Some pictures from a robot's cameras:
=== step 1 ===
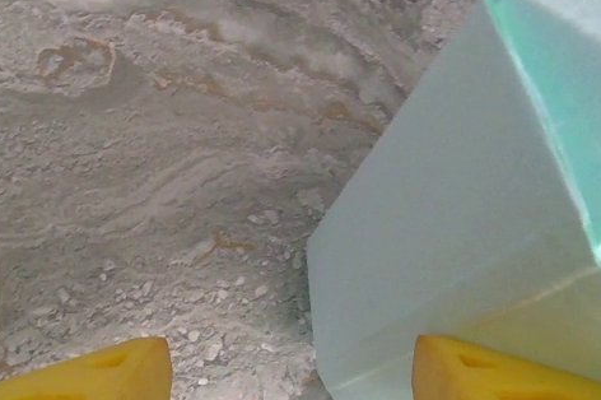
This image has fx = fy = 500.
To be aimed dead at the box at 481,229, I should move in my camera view up.
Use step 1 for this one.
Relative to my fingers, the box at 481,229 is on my right.
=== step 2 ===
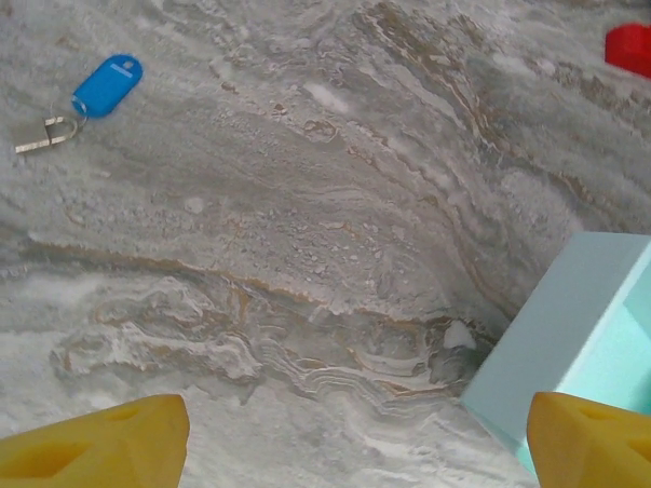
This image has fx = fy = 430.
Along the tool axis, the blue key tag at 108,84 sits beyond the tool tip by 8 inches.
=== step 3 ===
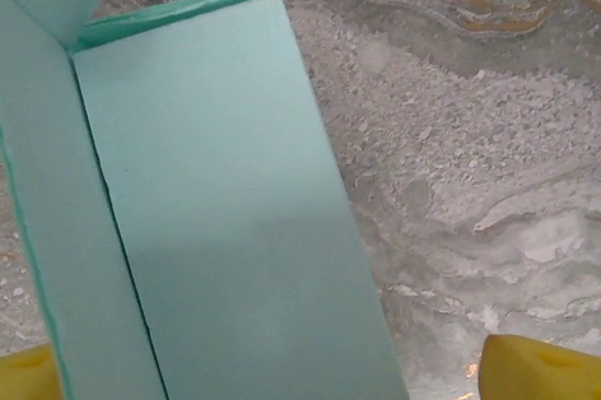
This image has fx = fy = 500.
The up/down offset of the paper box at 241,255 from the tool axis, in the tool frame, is 1 inch up.
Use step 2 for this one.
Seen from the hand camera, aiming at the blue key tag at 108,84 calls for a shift up.
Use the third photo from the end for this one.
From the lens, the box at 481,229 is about 3 inches away.
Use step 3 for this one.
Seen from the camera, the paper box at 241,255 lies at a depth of 3 inches.
